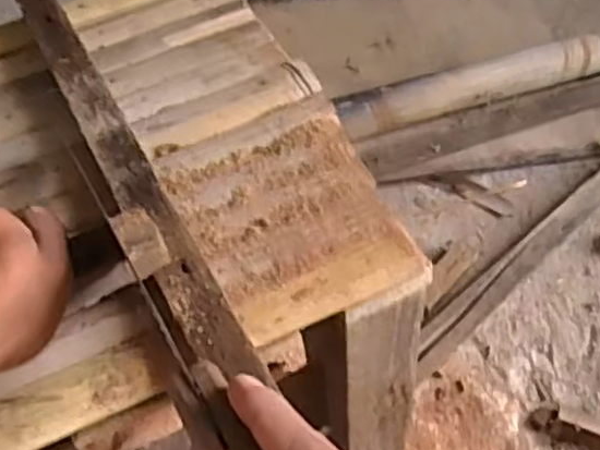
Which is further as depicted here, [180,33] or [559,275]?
[559,275]

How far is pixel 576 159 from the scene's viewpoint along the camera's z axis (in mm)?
1006

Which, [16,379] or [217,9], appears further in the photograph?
[217,9]

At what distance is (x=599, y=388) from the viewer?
830 millimetres

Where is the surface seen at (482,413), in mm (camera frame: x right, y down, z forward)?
(198, 204, 811)

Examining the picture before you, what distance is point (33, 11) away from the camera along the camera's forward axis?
0.592 m

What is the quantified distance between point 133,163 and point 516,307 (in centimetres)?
55.2

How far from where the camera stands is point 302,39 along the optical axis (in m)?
1.202

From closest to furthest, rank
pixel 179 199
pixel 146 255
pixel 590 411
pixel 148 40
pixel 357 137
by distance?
pixel 146 255, pixel 179 199, pixel 148 40, pixel 590 411, pixel 357 137

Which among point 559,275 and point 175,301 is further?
point 559,275

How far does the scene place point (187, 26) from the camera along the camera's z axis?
60.9cm

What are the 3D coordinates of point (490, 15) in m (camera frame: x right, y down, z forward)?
(0.316, -0.347, 1.226)

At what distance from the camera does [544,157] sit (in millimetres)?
1011

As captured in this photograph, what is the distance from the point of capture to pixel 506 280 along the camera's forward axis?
886 mm

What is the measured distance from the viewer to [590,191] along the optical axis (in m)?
0.959

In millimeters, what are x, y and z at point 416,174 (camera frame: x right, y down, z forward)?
(158, -68, 1011)

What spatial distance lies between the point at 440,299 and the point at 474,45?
1.654 feet

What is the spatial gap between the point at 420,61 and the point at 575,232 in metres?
0.383

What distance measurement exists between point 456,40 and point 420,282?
81.7cm

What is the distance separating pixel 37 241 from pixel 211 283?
94 millimetres

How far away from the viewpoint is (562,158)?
100.9 centimetres

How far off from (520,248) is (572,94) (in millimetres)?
285

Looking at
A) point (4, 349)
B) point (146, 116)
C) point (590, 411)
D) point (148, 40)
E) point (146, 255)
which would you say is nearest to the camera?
point (4, 349)
